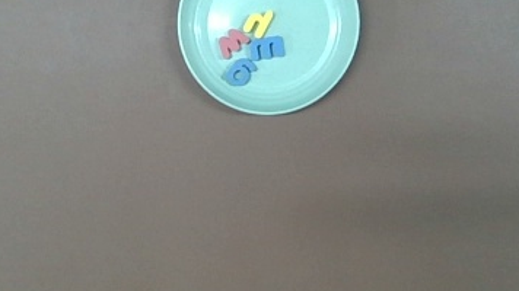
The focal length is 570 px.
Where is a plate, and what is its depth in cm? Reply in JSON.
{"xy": [270, 6], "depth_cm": 64.0}
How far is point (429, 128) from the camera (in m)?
0.654
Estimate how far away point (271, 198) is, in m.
0.670
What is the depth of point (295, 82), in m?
0.646
